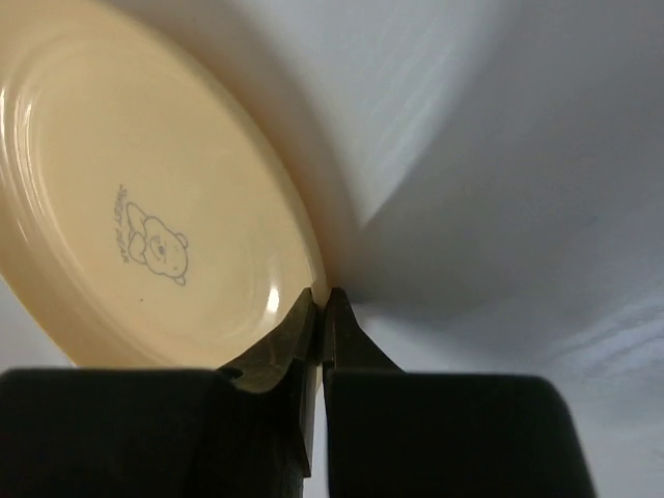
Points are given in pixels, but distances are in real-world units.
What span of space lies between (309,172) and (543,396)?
104 mm

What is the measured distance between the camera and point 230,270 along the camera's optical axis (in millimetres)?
165

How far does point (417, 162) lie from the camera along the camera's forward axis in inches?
4.06

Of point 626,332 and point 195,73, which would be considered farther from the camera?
point 195,73

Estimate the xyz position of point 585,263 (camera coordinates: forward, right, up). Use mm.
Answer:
(89, 54, -4)

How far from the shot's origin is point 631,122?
0.239 ft

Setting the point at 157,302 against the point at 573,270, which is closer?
the point at 573,270

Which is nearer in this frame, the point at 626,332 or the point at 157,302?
the point at 626,332

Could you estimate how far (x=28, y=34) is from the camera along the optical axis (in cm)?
15.1

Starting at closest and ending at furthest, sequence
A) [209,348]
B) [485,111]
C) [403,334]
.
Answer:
[485,111] → [403,334] → [209,348]

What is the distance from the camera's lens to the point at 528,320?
0.345ft

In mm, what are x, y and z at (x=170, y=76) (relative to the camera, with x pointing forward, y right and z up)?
(131, -56, 55)

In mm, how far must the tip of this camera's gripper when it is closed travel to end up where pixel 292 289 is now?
13

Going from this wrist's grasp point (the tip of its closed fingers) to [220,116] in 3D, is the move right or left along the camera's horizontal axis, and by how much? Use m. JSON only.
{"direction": "left", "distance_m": 0.033}

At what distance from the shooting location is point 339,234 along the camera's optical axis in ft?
0.433

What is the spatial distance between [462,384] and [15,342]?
0.620 metres

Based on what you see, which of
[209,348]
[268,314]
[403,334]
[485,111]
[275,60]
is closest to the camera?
[485,111]

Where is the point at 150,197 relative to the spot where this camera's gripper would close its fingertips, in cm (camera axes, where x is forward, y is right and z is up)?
(2.0, -7.4, 3.9)

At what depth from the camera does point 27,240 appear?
0.213 m

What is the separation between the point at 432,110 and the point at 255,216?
0.240 feet

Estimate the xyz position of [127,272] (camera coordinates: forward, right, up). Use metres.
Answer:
(0.205, -0.109, -0.013)

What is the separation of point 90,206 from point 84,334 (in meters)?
0.075

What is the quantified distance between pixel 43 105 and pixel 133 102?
60mm

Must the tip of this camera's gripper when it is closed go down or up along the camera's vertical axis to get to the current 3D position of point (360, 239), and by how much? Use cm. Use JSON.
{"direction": "up", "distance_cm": 2.1}

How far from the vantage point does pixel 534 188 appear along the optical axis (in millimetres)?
88

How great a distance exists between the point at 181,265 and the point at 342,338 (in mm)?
113

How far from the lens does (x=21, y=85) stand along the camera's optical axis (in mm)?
171
